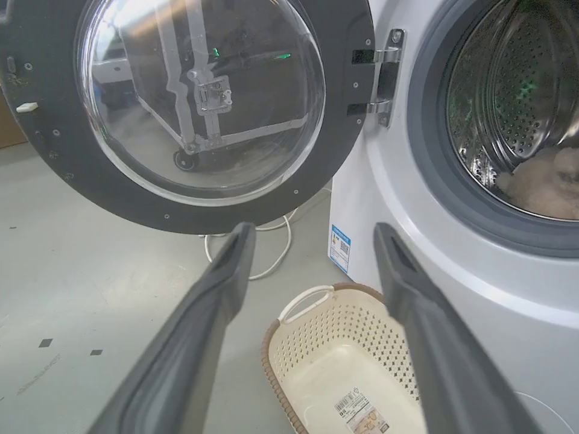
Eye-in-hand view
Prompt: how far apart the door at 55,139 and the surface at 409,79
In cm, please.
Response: approximately 47.2 centimetres

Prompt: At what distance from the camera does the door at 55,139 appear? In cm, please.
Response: approximately 36.3 centimetres

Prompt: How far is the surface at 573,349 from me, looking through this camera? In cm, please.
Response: approximately 31.2 centimetres

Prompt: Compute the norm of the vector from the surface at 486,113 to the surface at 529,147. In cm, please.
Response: approximately 12.0 centimetres

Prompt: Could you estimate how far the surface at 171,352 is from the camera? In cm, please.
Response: approximately 6.4 centimetres

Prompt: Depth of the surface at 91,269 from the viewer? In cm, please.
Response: approximately 80.6 centimetres

